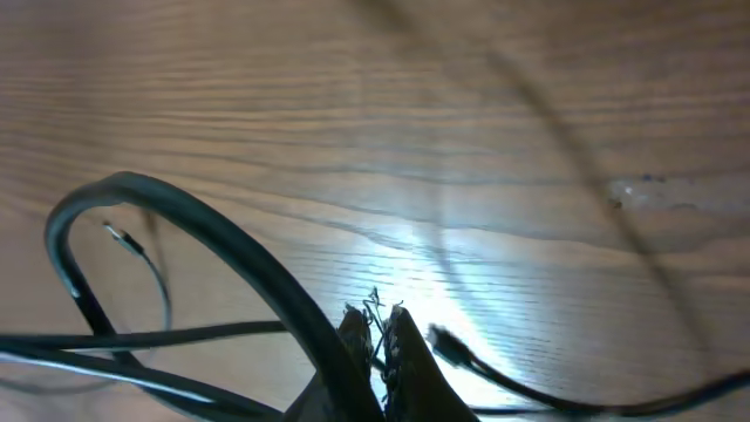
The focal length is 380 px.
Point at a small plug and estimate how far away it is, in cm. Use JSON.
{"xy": [449, 346], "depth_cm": 24.3}
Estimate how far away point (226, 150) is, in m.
0.261
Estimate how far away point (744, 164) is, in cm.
16.8
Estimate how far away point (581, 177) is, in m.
0.192
